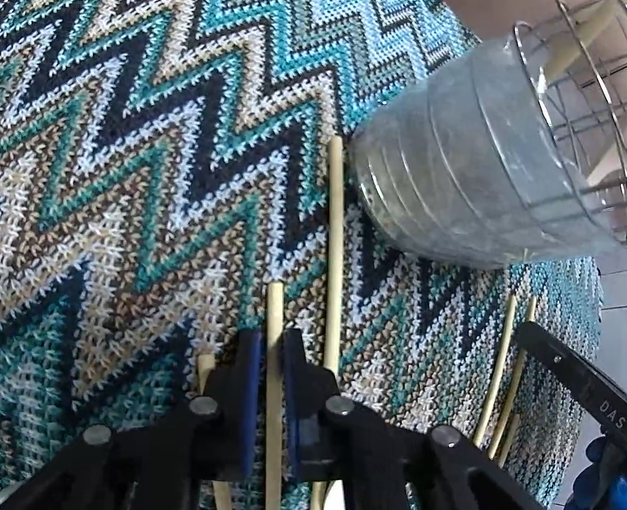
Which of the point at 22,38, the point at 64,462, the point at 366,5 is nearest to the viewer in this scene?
the point at 64,462

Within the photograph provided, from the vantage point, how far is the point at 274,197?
133 mm

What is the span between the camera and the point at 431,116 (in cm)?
10.9

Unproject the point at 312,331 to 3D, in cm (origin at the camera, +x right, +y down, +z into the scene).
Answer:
(0.0, 3.0, 13.3)

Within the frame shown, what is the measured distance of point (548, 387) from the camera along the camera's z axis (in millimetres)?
238

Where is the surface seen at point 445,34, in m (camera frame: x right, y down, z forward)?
(0.118, -0.183, 0.235)

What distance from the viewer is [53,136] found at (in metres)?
0.092

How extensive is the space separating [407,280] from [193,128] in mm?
117

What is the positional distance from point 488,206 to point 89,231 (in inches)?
5.23

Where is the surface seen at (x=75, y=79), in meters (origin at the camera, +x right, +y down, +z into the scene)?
(-0.089, -0.068, 0.097)

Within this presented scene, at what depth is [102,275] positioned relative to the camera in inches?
3.82

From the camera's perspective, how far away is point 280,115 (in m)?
0.141

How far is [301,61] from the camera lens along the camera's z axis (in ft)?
0.501

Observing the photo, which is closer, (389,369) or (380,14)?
(389,369)

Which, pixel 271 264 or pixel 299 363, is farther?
pixel 271 264

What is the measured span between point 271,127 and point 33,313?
0.380 feet

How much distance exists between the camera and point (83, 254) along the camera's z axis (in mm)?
94

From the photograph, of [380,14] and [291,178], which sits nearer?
[291,178]

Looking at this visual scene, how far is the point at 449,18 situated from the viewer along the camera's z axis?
0.239m

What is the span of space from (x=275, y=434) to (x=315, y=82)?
0.156 metres

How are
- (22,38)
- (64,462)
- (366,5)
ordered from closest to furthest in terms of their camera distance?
(64,462) → (22,38) → (366,5)

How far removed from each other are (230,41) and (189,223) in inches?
3.52

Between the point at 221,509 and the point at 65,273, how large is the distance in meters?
0.102
